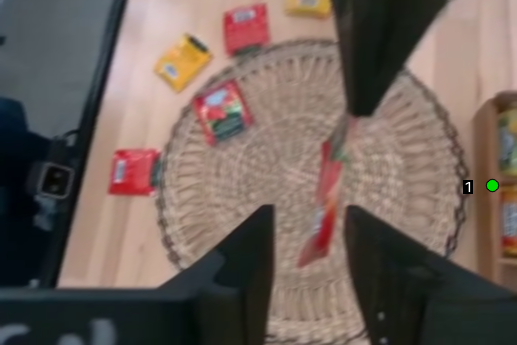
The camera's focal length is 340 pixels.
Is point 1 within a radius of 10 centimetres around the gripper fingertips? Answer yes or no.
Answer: No
